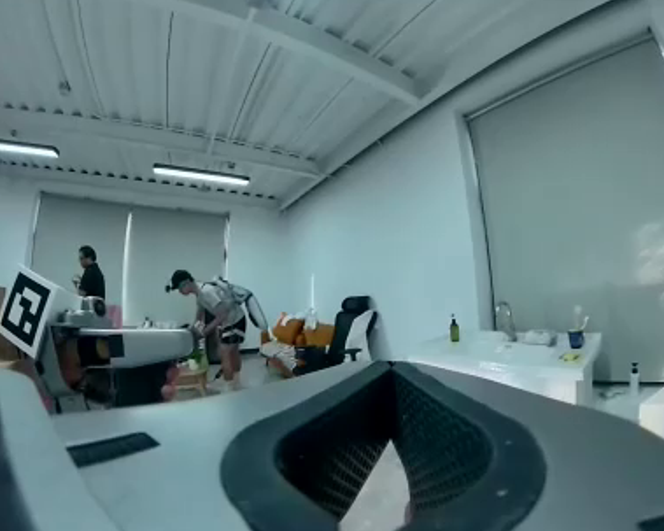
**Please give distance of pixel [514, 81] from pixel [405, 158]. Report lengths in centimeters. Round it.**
114 centimeters

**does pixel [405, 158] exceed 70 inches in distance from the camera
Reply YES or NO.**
YES

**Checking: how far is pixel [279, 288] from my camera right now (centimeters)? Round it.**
496 centimeters

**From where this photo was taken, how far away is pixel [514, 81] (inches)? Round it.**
52 inches

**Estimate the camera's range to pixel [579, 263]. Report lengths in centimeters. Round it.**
113 centimeters

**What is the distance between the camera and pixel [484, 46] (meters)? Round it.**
1.26 meters

